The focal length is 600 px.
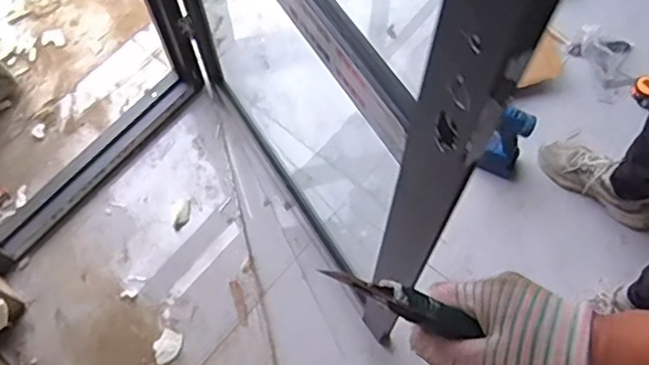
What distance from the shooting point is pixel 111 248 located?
4.927 ft

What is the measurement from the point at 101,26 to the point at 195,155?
0.518 meters

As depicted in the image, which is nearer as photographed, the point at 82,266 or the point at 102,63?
the point at 82,266

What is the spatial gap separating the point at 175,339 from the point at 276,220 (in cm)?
37.0

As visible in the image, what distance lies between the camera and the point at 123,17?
5.871 ft

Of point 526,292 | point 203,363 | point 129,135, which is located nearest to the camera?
point 526,292

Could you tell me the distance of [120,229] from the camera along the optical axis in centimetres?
151.7

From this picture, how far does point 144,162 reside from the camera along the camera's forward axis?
159.3cm

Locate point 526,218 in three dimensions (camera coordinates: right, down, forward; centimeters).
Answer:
(51.8, 9.2, 155.1)

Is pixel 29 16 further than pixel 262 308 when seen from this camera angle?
Yes

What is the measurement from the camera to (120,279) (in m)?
1.469

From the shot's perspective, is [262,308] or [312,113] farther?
[312,113]

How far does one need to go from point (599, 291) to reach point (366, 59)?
40.07 inches

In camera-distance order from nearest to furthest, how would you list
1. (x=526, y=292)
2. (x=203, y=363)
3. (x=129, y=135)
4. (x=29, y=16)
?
(x=526, y=292) → (x=203, y=363) → (x=129, y=135) → (x=29, y=16)

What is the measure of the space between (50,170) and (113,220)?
24.2 centimetres

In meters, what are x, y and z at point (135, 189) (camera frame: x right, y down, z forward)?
(-0.487, 0.018, 1.560)

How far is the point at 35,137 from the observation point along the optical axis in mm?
1627

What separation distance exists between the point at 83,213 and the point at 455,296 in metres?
1.309

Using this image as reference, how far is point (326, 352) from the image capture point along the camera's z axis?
1392 mm

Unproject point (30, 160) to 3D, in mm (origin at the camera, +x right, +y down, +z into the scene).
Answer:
(-779, -58, 1601)

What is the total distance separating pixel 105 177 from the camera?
156.9 cm

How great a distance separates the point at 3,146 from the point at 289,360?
954 millimetres

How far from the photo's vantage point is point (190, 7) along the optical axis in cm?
137.0
